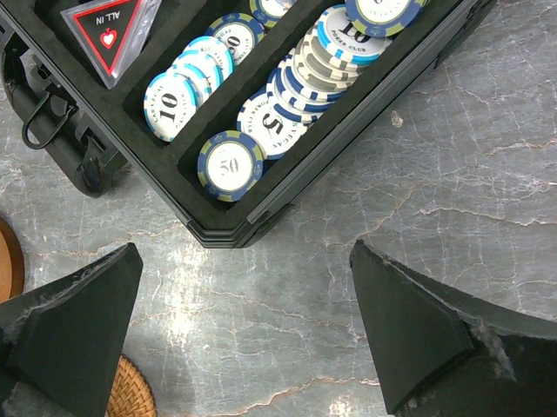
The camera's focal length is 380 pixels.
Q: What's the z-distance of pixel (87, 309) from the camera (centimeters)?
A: Approx. 9.7 centimeters.
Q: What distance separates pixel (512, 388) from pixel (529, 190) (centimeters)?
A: Approx. 18.7 centimeters.
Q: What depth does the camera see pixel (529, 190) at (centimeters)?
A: Approx. 21.6 centimeters.
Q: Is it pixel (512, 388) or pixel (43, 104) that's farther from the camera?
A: Pixel (43, 104).
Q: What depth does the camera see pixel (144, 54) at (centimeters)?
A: Approx. 21.3 centimeters.
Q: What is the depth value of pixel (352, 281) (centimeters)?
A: Approx. 23.1 centimeters.
